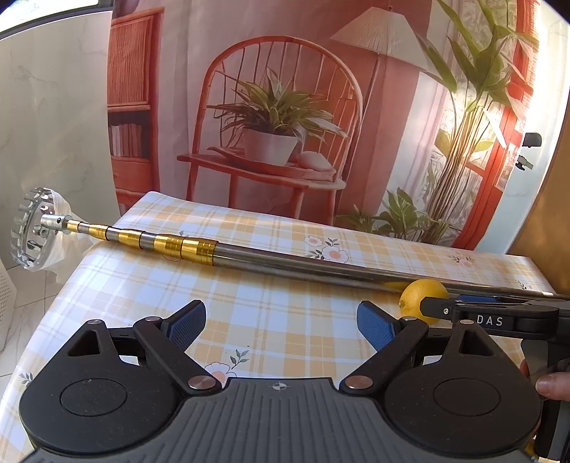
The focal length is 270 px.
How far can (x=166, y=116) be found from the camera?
0.627 meters

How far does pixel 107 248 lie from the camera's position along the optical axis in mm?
304

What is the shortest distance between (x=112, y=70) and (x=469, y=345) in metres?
0.910

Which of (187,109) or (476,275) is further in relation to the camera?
(187,109)

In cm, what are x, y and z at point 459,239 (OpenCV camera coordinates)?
(55.5, -0.2, 69.3)

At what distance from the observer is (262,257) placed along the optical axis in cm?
30.5

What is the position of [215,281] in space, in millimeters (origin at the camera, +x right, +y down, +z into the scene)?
(-73, 47, 294)

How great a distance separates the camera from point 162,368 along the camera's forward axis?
0.065 metres

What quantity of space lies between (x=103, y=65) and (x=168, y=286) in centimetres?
95.3

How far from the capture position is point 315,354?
0.236 m

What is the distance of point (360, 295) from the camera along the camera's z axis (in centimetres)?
30.7

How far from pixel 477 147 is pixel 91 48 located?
1.304 m

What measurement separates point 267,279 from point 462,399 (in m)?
0.271

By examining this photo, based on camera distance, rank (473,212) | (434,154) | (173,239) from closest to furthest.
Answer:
(173,239), (434,154), (473,212)

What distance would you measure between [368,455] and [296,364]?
203mm

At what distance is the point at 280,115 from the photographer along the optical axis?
1.976 feet

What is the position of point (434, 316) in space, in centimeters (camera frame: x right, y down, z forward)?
(14.4, 7.1, 21.1)

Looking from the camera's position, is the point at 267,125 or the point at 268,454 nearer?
the point at 268,454

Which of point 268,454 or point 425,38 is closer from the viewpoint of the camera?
point 268,454

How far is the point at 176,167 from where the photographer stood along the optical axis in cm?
71.3

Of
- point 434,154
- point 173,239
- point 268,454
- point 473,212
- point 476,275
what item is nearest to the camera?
point 268,454

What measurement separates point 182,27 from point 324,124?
1.481ft

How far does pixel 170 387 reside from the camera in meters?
0.055
